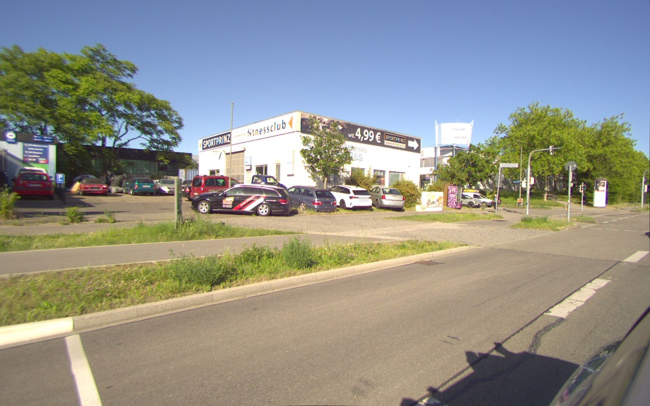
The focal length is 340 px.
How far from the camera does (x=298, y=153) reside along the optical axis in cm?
2314

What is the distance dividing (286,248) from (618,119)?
68.2 meters

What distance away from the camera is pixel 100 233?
8799 millimetres

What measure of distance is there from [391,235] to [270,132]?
16.6 m

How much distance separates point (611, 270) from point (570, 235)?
794 centimetres

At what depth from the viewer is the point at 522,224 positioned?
55.6 feet

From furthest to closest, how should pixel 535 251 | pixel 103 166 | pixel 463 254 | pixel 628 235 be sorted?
pixel 103 166, pixel 628 235, pixel 535 251, pixel 463 254

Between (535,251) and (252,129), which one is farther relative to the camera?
(252,129)

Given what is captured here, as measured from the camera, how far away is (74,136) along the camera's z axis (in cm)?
3156

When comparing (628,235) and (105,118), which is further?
(105,118)

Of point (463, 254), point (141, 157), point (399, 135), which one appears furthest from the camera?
point (141, 157)

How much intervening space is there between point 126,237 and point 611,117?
70326 millimetres

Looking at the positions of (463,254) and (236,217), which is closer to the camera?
(463,254)

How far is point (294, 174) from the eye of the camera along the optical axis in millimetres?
23322

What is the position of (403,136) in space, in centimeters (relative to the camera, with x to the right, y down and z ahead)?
(753, -545, 3050)

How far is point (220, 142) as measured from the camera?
107 feet

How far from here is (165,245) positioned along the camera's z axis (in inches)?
316

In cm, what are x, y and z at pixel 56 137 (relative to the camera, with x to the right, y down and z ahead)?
(-2361, -529, 2997)

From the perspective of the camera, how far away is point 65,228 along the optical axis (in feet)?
32.0

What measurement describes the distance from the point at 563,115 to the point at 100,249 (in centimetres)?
6956

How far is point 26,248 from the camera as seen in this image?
284 inches

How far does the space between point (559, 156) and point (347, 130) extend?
130ft

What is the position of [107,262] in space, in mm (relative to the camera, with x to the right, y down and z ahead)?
(-3968, 1131, 6250)
